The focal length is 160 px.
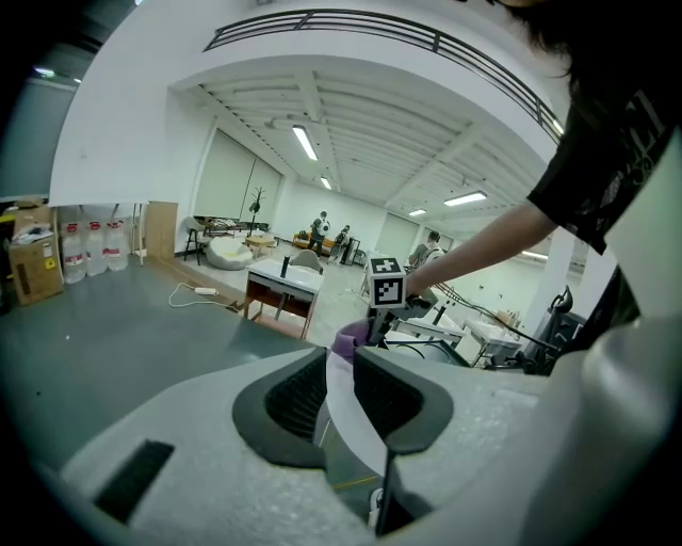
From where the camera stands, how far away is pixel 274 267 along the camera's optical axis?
4.465 ft

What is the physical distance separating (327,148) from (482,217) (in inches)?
152.18

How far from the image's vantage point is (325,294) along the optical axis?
9.892 ft

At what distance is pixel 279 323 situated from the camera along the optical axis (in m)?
1.626

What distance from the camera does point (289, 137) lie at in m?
2.916

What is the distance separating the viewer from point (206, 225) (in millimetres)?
2563

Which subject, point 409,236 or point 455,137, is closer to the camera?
point 455,137

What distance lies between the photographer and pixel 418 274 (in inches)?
11.74

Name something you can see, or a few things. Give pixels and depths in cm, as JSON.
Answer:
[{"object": "cloth", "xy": [348, 341], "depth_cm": 31.9}]

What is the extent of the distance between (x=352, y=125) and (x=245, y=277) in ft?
10.117

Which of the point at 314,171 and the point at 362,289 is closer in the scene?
the point at 362,289

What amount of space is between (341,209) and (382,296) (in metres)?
5.165

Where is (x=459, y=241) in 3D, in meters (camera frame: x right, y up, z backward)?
(3.657, 0.842, -4.298)

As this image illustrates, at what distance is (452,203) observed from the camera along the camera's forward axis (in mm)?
2890

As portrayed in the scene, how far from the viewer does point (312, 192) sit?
16.372ft

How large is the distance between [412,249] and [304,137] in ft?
13.898

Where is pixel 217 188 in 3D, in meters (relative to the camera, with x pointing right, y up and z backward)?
(-2.723, 1.779, -2.821)

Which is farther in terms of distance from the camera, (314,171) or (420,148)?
(314,171)
